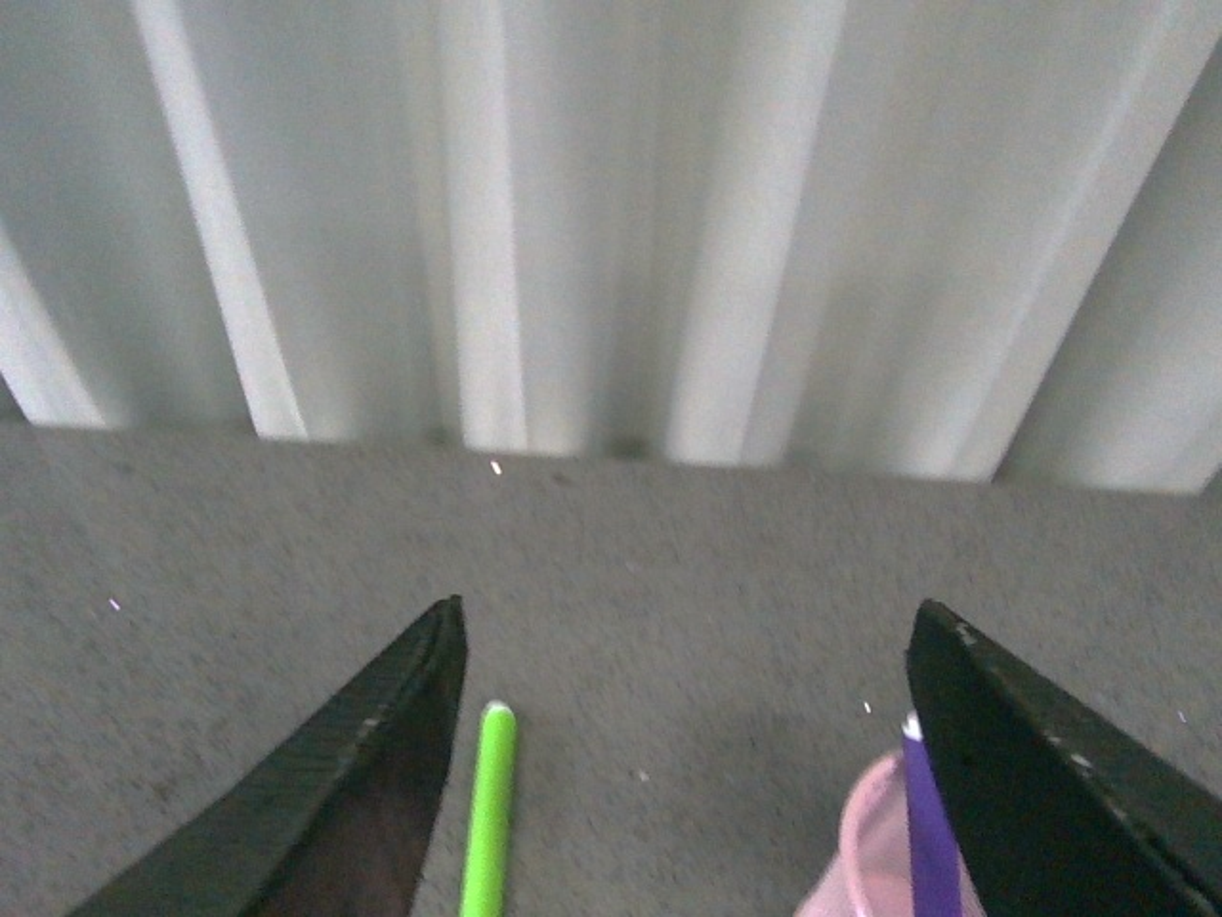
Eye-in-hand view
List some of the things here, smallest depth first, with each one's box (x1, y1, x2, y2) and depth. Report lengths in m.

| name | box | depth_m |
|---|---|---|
| green marker | [460, 701, 517, 917] | 0.319 |
| white curtain | [0, 0, 1222, 491] | 0.466 |

